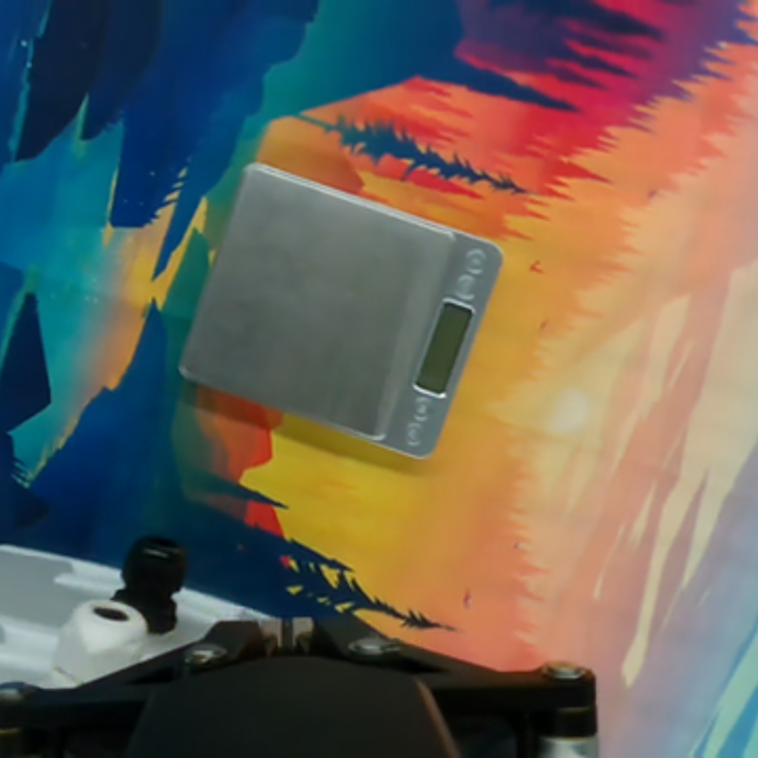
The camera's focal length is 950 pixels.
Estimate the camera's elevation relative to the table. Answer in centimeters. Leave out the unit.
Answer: 41.5
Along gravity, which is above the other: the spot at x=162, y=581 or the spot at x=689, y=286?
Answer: spot at x=162, y=581
